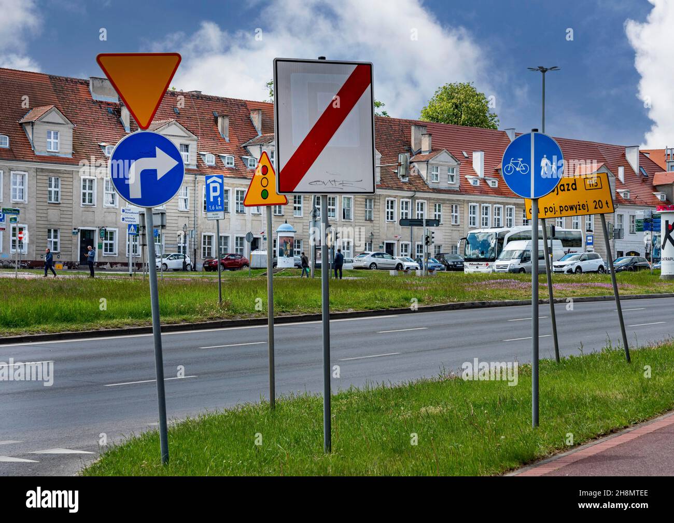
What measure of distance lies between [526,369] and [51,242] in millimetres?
55031

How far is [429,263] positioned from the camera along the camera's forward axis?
233 feet

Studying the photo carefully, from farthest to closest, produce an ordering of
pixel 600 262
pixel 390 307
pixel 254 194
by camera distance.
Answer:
pixel 600 262
pixel 390 307
pixel 254 194

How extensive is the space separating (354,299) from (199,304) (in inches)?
246

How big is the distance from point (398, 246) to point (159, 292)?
2146 inches

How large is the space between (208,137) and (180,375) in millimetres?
59784

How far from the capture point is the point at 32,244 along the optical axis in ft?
200

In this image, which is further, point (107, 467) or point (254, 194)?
point (254, 194)

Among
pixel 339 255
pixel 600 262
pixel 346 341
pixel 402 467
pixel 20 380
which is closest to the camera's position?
pixel 402 467

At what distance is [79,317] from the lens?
21.1m

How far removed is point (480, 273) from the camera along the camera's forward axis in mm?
56938

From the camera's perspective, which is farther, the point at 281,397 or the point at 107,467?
the point at 281,397

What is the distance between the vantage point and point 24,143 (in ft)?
202

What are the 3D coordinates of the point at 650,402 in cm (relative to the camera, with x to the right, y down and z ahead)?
(320, 144, 919)

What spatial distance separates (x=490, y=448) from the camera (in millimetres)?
6926

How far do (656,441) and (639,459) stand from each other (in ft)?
2.65

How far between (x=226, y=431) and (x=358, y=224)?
225 feet

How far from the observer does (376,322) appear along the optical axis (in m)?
23.9

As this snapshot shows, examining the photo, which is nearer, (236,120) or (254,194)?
(254,194)

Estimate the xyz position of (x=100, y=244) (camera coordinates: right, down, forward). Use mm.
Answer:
(-16777, -1231, 63875)

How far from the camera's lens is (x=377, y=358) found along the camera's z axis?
15305 millimetres

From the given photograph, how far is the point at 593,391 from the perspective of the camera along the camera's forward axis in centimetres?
980

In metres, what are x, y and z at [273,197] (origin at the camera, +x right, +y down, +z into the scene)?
(-0.69, -0.70, 9.82)
